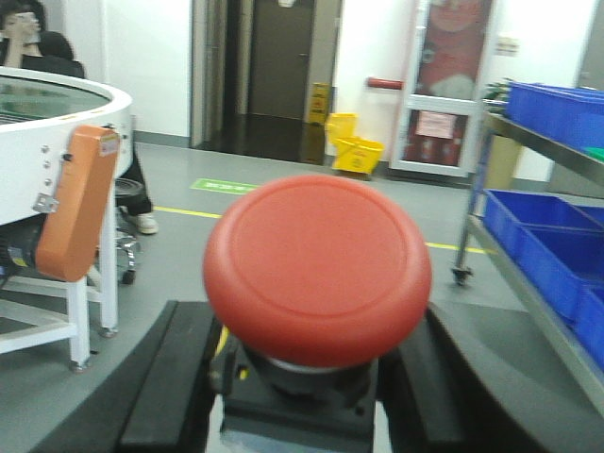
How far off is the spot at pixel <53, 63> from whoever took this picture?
That's 113.4 inches.
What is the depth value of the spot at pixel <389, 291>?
Depth: 3.0 inches.
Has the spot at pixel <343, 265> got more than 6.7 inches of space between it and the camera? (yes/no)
no
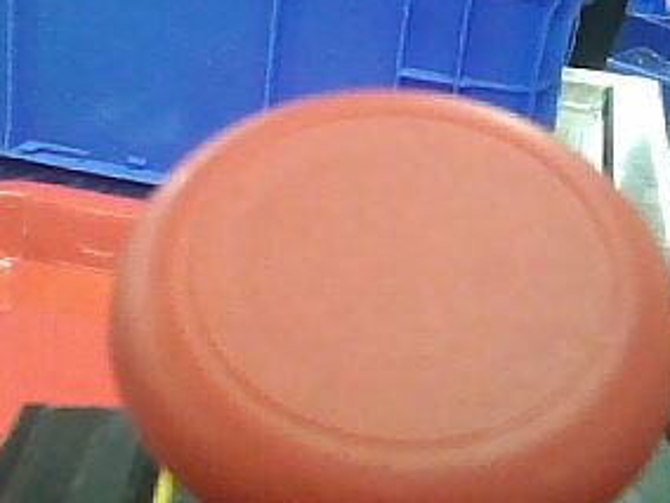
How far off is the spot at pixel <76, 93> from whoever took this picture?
That's 23.7 inches.
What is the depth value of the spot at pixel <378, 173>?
Depth: 3.5 inches.
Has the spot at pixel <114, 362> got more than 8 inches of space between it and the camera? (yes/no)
no
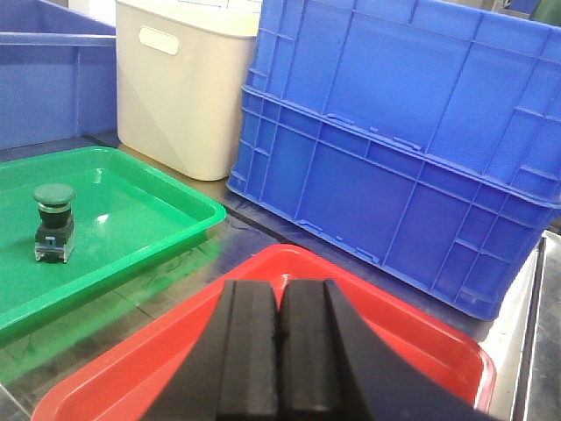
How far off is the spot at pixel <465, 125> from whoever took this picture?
That's 18.6 inches.
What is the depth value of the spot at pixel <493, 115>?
Depth: 17.9 inches.
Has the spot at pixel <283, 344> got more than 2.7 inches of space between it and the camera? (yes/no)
yes
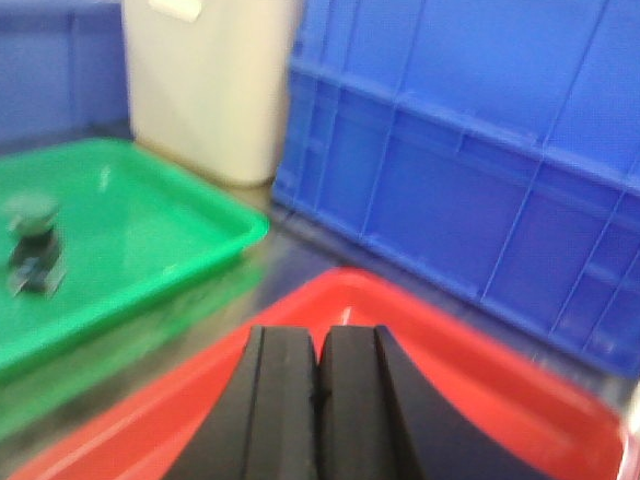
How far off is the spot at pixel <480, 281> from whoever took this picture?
That's 20.2 inches.
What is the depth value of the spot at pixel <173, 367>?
Depth: 15.4 inches.
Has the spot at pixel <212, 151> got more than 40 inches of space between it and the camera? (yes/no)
no
